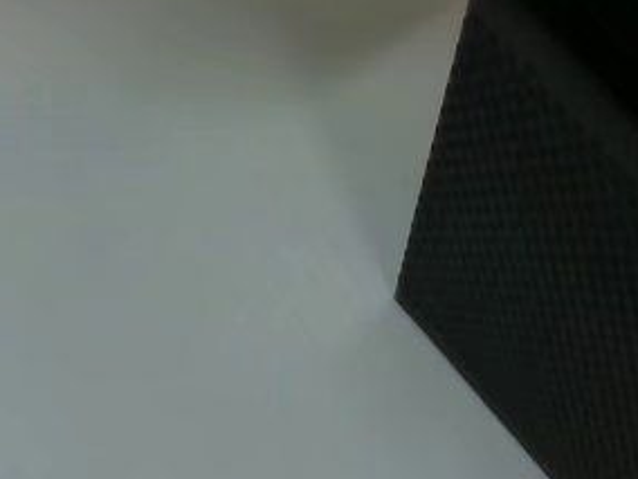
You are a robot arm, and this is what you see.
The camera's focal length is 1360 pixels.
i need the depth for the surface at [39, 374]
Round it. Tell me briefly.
Roughly 26 cm from the viewpoint.
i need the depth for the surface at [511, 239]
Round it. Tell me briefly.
The camera is 21 cm from the surface at [511, 239].
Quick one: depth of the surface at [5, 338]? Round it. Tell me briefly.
That's 26 cm.
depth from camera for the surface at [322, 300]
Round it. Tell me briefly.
27 cm or so.
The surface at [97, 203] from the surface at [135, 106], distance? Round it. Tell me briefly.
I get 2 cm.
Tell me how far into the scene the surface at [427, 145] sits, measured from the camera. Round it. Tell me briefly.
Somewhere near 28 cm.
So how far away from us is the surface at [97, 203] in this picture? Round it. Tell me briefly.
It's about 28 cm away.
